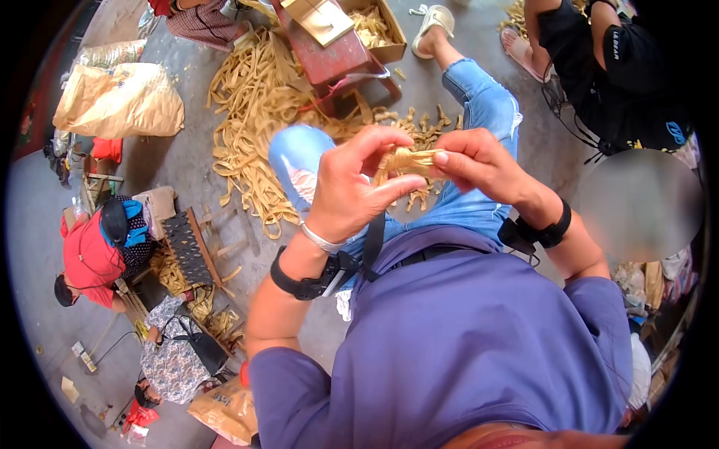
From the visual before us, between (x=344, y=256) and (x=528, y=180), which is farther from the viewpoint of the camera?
(x=344, y=256)

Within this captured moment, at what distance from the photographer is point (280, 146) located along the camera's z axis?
0.358m

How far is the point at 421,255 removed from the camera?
1.167 ft

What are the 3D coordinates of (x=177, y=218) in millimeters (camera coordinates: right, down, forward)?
(-695, -7, 694)

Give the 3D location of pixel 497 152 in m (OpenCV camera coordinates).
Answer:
(0.133, -0.065, 0.181)

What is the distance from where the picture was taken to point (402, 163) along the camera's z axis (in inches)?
8.22

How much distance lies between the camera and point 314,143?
357 mm

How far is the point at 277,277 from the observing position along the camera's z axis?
248 mm

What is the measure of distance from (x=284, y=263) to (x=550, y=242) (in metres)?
0.322

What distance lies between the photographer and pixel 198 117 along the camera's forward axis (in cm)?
88.1

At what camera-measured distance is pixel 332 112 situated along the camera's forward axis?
2.159 ft

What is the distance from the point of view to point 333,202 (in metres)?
0.197

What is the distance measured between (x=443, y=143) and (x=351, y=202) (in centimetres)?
11.1

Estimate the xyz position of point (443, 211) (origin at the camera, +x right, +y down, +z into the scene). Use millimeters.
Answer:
(175, -18, 438)

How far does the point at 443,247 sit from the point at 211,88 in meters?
1.173

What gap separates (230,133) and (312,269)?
2.924ft

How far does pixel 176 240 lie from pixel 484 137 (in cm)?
103.5

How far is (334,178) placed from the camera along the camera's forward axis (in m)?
0.189

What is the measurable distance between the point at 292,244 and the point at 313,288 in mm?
59
